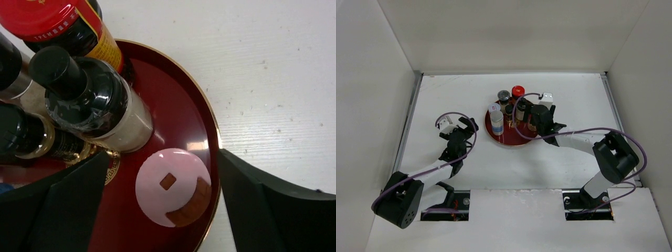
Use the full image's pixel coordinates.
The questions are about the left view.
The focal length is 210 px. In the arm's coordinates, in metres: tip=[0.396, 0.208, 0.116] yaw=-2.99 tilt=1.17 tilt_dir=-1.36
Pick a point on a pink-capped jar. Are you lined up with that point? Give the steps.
Pink-capped jar: at (173, 187)
Where the gripper would land, going straight down: (175, 165)
Offset right in the image ≈ -0.003 m
Offset up in the image ≈ -0.022 m
Image right, in the arm's axes = (cos(yaw), sin(yaw)) = (cos(-2.99), sin(-2.99)) = (-0.989, -0.151)
Image up, in the arm's axes = (-sin(yaw), cos(yaw)) = (0.151, -0.989)
Move = offset right × image right + offset up × image up = -0.003 × (-0.989, -0.151) + (-0.022) × (0.151, -0.989) = (0.000, 0.022) m
Goal = tip + move = (0.396, 0.208) + (0.000, 0.022) = (0.396, 0.230) m
Distance to move = √(0.000² + 0.022²) = 0.022 m
Lined up (within 0.02 m)? 0.022 ≥ 0.02, so no
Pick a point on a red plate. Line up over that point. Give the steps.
Red plate: at (214, 131)
Where the gripper would land, going straight down: (175, 165)
Offset right in the image ≈ 0.043 m
Offset up in the image ≈ 0.034 m
Image right, in the arm's axes = (cos(yaw), sin(yaw)) = (cos(-2.99), sin(-2.99)) = (-0.989, -0.151)
Image up, in the arm's axes = (-sin(yaw), cos(yaw)) = (0.151, -0.989)
Move = offset right × image right + offset up × image up = 0.043 × (-0.989, -0.151) + 0.034 × (0.151, -0.989) = (-0.037, -0.040) m
Goal = tip + move = (0.396, 0.208) + (-0.037, -0.040) = (0.359, 0.168) m
Distance to move = √((-0.037)² + (-0.040)²) = 0.054 m
Lined up already (within 0.02 m)? 0.054 ≥ 0.02, so no
